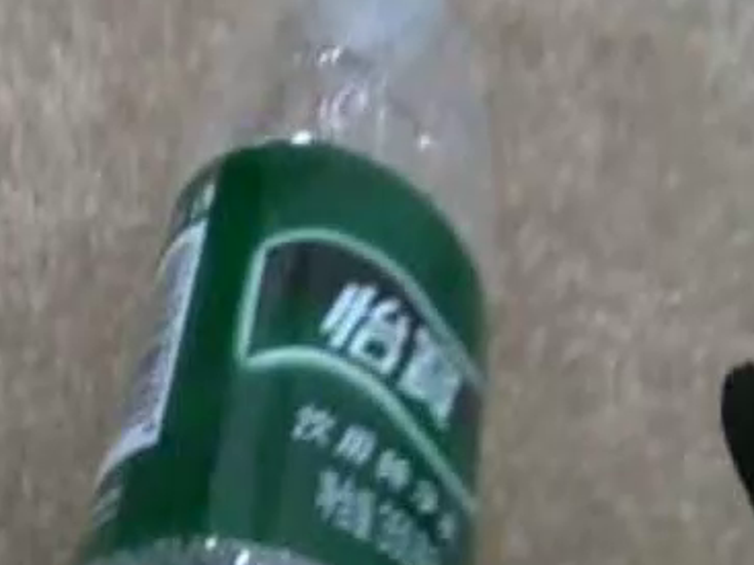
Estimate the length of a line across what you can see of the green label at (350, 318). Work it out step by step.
Actual size ~ 5.4 cm
Edge pixels: (287, 549), (391, 172)
Size in the image = sqrt((391 - 287)**2 + (549 - 172)**2) = 391 px
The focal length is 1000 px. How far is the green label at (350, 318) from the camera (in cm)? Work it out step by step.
Depth = focal length * actual size / size in the image = 1000 * 5.4 / 391 = 13.8 cm
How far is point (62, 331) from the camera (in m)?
0.202
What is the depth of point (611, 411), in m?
0.221
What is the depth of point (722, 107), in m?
0.260
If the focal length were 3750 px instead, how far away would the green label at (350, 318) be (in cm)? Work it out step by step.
Depth = focal length * actual size / size in the image = 3750 * 5.4 / 391 = 51.8 cm
